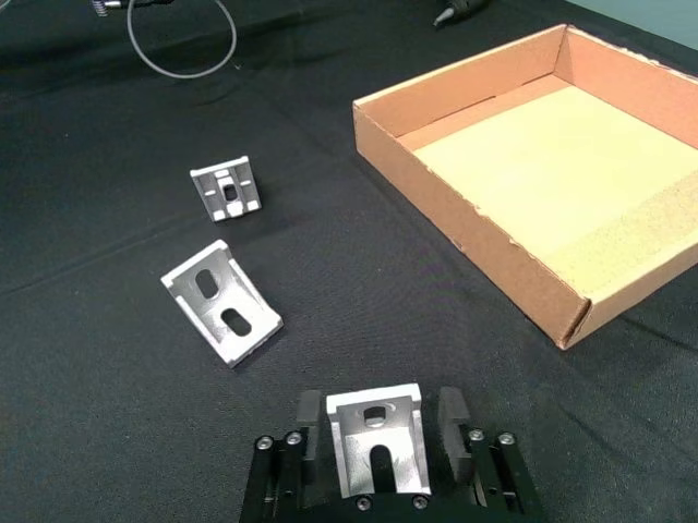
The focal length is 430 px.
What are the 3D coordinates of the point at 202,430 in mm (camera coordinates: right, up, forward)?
(-67, -78, 198)

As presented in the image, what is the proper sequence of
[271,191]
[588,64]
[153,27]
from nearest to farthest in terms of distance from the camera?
[271,191] → [588,64] → [153,27]

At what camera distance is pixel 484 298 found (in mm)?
234

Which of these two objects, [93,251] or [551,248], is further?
[93,251]

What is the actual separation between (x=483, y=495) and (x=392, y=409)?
54 mm

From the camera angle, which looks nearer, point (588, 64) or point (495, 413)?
point (495, 413)

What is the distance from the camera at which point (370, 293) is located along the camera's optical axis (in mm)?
240

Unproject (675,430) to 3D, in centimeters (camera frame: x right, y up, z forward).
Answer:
(14.2, -7.3, 18.4)

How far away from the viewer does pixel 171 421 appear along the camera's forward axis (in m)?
0.202

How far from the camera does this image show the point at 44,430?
0.203 m

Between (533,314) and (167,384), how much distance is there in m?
0.189

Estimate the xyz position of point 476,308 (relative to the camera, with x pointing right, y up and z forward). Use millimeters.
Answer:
(68, -25, 230)

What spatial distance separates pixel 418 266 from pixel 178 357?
140 mm

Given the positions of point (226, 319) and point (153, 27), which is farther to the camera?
point (153, 27)

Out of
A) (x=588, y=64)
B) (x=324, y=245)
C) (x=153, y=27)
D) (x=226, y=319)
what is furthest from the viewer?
(x=153, y=27)

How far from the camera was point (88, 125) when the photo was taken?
37.3 centimetres

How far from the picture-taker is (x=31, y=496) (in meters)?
0.185

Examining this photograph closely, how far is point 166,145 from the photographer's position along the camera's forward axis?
1.135 feet

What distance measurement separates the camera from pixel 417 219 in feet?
0.897

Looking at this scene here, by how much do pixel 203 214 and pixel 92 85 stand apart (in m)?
0.245

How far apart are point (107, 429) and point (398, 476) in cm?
13.7

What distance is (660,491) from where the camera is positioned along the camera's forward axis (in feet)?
0.558

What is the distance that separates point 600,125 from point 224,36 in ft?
1.266
